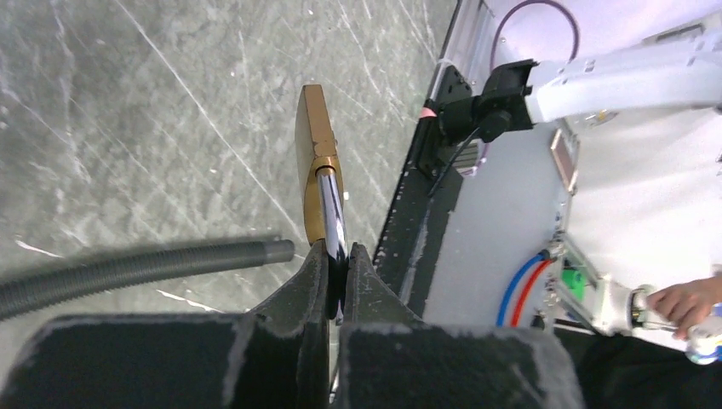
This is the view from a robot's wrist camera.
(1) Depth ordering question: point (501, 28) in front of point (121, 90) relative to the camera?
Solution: no
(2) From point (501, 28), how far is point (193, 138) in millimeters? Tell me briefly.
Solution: 645 mm
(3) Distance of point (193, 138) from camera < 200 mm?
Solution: no
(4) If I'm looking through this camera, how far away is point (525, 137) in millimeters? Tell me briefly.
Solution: Roughly 780 mm.
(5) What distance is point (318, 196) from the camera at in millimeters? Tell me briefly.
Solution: 144 mm from the camera.
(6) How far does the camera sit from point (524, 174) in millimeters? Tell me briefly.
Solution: Point (524, 174) sits about 765 mm away.
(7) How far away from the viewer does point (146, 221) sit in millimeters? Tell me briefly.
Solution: Looks like 307 mm.
